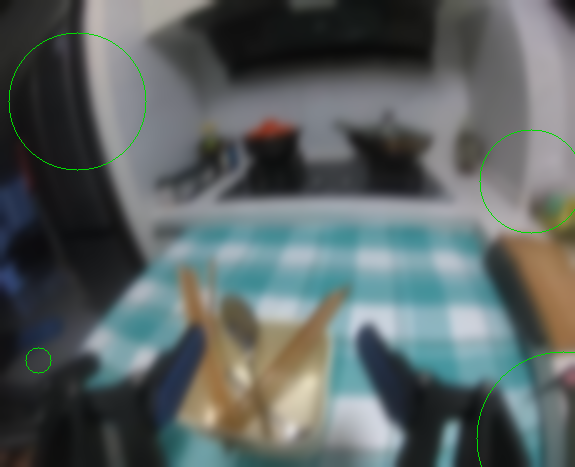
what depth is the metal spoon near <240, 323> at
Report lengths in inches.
Close to 9.9 in.
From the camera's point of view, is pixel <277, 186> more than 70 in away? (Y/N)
N
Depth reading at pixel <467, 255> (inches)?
I'd say 18.5 in.
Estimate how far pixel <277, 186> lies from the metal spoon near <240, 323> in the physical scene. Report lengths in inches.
It's about 24.5 in.
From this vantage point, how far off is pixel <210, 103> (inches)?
The depth is 43.2 in.
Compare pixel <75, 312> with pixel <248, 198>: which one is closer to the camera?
The nearer one is pixel <248, 198>.
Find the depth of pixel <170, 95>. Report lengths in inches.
33.4 in, roughly.
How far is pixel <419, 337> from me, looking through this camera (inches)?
Its depth is about 12.7 in.
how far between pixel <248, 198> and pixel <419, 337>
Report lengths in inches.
Close to 24.3 in.
